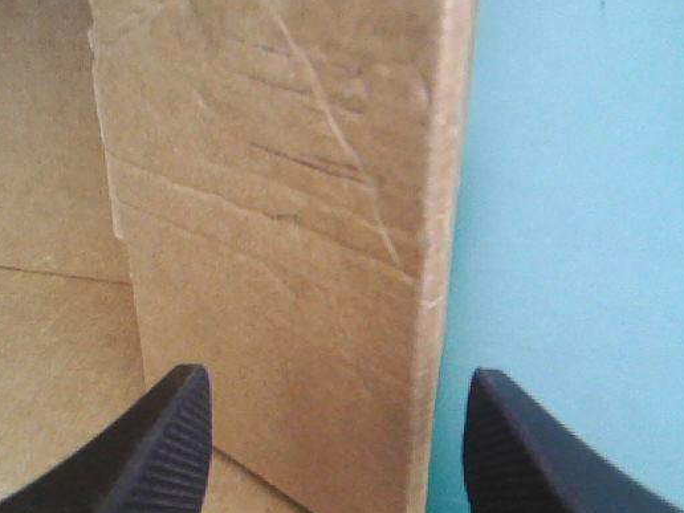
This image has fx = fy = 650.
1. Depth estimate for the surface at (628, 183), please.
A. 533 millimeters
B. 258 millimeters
B
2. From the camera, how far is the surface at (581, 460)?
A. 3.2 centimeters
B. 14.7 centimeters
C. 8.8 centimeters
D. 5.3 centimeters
C
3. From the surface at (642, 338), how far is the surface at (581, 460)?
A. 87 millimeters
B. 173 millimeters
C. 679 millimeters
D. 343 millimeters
B
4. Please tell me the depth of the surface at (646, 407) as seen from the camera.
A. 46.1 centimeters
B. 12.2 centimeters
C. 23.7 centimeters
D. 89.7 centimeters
C
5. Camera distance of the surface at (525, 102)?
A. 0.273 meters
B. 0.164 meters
A
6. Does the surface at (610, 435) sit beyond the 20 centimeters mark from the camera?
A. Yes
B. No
A
